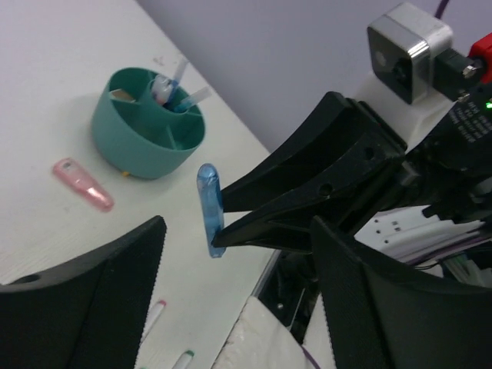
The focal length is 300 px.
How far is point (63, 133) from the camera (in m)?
0.409
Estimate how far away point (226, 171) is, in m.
0.596
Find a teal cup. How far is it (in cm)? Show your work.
Position in the image: (131, 131)
Opposite edges: (102, 93), (184, 159)
Apparent size = sqrt((184 - 102)^2 + (159 - 93)^2) = 105 px
Actual size ≈ 13.2 cm
Depth = focal length * actual size / apparent size = 300 * 13.2 / 105 = 37.7 cm
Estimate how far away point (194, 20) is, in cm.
71.0
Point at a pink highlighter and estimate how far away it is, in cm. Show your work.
Position in the image: (82, 184)
Opposite edges: (57, 162), (112, 206)
Apparent size = sqrt((112 - 57)^2 + (206 - 162)^2) = 70 px
Actual size ≈ 8.7 cm
Depth = focal length * actual size / apparent size = 300 * 8.7 / 70 = 37.3 cm
